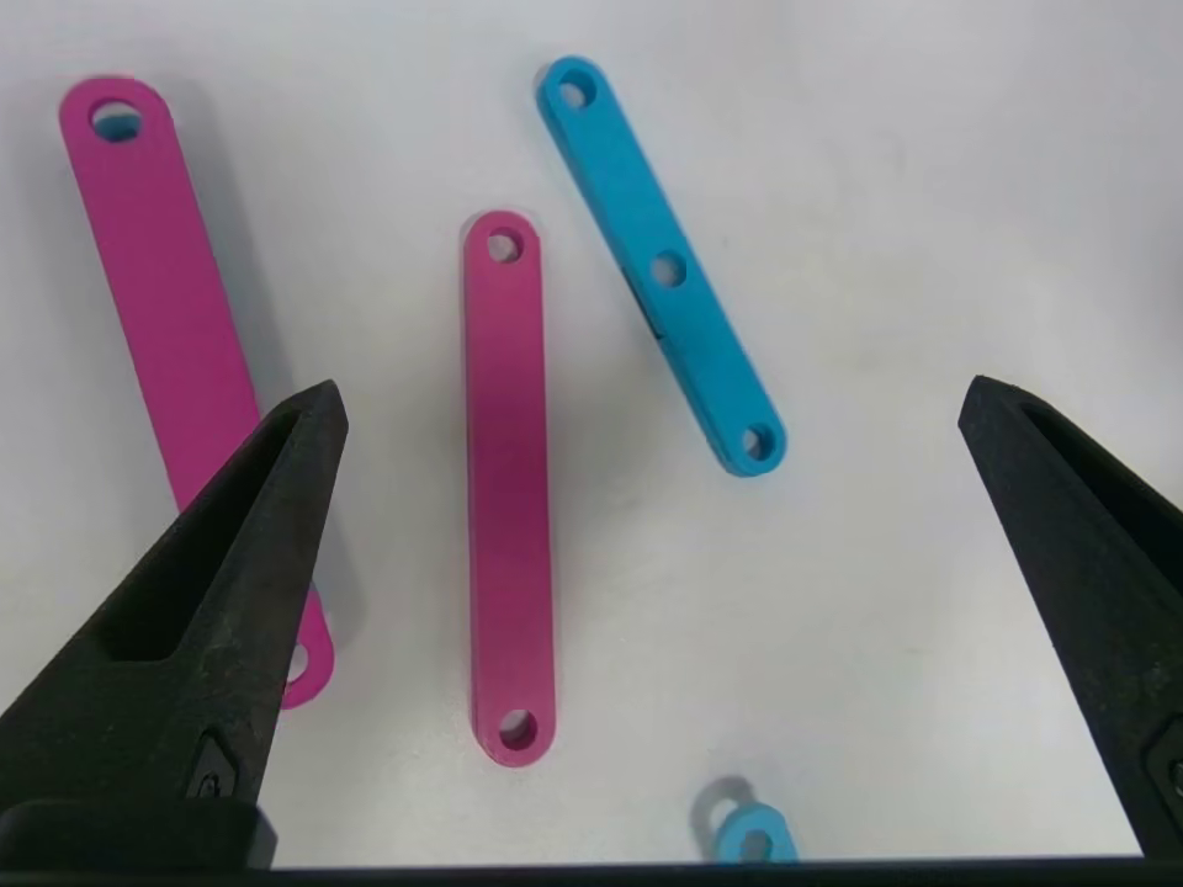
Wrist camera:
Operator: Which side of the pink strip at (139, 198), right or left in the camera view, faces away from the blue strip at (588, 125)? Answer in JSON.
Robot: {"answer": "left"}
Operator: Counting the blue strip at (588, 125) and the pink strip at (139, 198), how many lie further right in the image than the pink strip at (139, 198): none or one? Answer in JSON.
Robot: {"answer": "one"}
